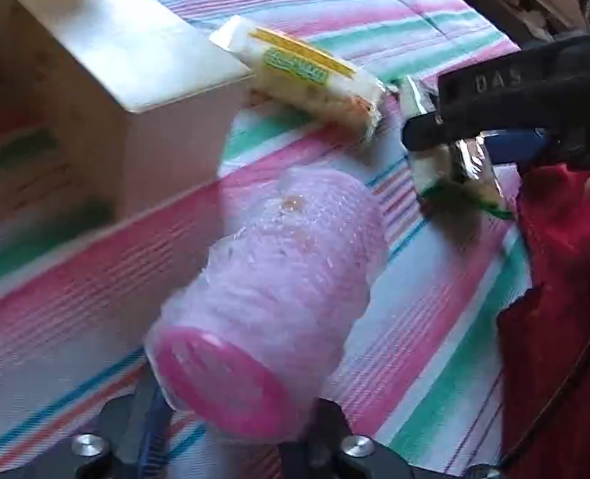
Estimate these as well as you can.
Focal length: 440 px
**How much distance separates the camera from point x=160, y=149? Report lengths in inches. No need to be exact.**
It's roughly 5 in from the lens.

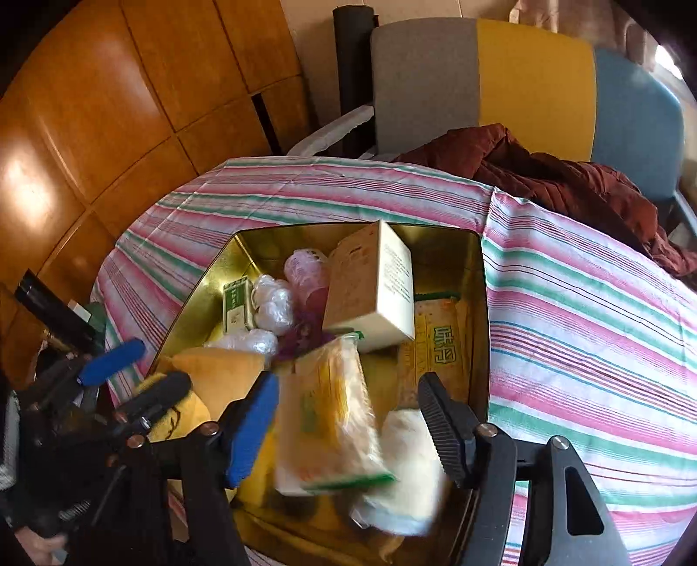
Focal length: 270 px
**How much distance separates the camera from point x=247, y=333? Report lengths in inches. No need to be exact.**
It's roughly 9 in from the lens.

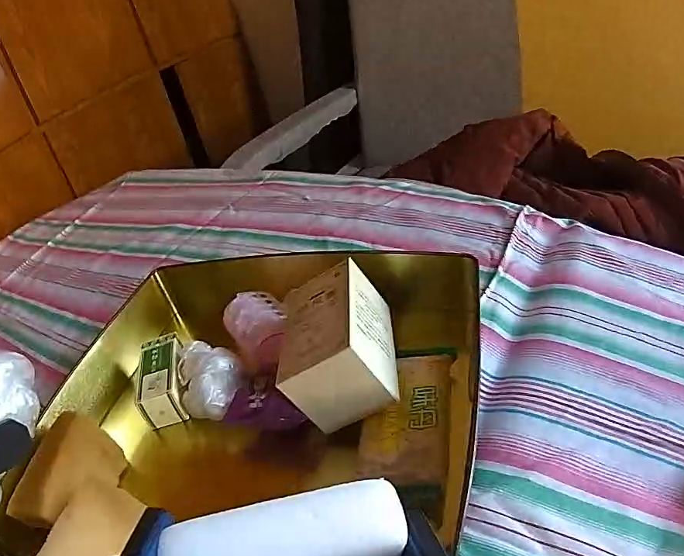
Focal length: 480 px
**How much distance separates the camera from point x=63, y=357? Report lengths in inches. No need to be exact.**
It's roughly 16 in from the lens.

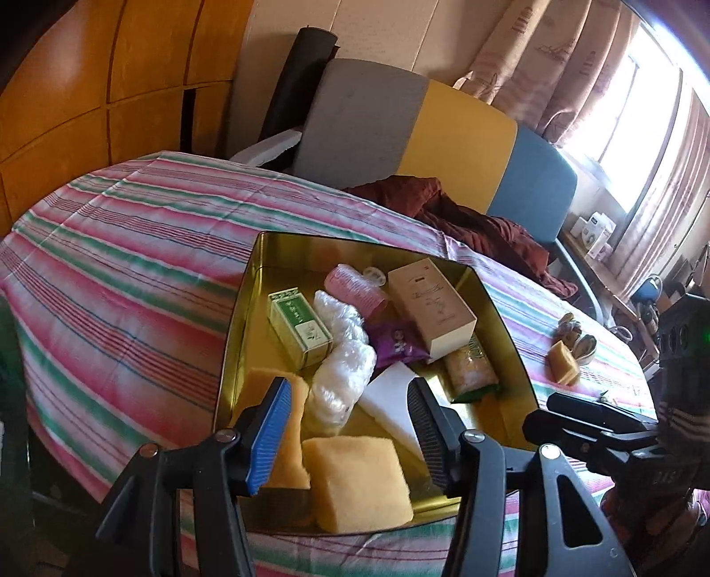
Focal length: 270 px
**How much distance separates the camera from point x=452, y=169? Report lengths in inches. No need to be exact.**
It's roughly 33 in from the lens.

